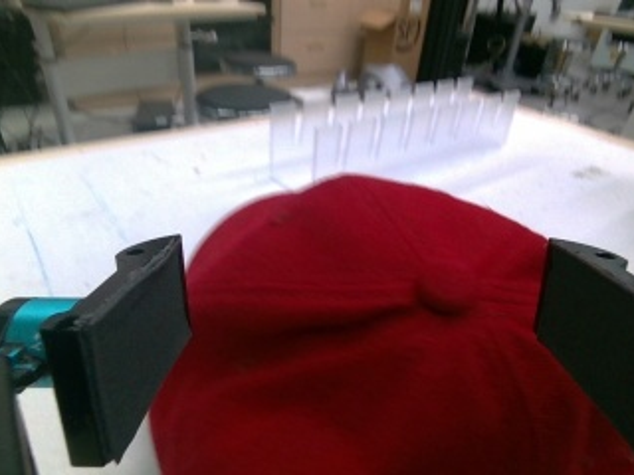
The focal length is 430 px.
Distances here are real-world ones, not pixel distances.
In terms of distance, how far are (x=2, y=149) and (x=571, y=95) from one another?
3.826 meters

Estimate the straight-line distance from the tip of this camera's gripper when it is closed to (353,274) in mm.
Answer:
16

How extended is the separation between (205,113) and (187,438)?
1.325m

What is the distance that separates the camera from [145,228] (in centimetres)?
32.4

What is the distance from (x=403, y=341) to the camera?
0.112 metres

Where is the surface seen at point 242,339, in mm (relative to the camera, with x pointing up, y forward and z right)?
(-32, 133, -23)

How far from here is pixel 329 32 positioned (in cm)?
303.5

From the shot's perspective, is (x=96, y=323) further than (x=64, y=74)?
No

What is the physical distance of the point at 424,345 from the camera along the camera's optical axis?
0.363 feet

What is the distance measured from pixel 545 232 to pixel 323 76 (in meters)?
3.074

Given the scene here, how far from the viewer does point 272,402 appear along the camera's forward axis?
124 millimetres

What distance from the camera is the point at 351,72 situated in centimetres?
324.0

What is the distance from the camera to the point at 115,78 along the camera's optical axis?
183.7 cm

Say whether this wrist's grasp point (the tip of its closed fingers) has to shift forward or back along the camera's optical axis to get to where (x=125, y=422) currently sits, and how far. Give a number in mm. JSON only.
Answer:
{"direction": "back", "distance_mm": 44}

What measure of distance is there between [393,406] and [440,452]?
0.052ft

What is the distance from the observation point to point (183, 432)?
0.452 ft

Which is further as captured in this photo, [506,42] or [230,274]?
[506,42]

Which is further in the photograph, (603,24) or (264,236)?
(603,24)

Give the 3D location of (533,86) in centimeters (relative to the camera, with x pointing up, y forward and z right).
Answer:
(125.8, 353.7, 179.8)

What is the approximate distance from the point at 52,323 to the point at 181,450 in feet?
0.318

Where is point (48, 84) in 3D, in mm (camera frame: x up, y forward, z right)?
(594, 1653, -1037)

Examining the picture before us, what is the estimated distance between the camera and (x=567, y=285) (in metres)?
0.082

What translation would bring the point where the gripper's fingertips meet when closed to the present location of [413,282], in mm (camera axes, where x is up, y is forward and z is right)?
(-5, 7, 17)

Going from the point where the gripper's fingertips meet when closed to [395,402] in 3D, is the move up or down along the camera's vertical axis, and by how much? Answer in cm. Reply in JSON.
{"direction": "down", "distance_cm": 3.5}

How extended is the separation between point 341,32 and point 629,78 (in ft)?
8.352

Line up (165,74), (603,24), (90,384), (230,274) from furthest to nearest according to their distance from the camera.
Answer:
1. (165,74)
2. (603,24)
3. (230,274)
4. (90,384)

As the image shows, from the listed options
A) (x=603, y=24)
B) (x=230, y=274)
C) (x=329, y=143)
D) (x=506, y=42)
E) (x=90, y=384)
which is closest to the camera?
(x=90, y=384)
